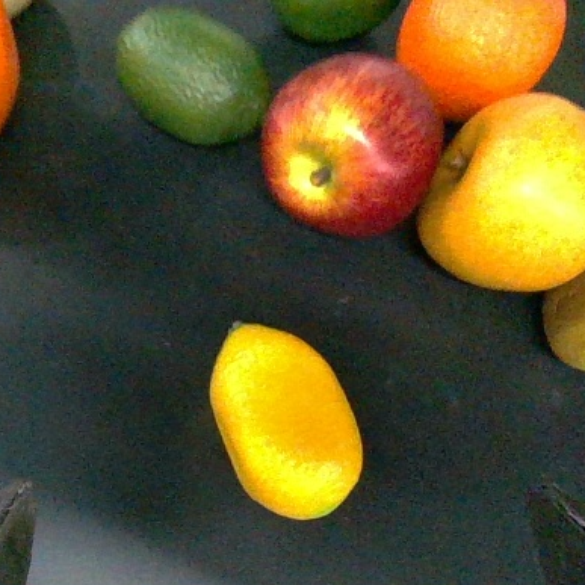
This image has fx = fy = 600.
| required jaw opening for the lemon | 2.0 inches |
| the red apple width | 2.9 inches |
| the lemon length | 3.1 inches |
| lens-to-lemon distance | 8.4 inches |
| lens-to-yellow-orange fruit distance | 9.0 inches |
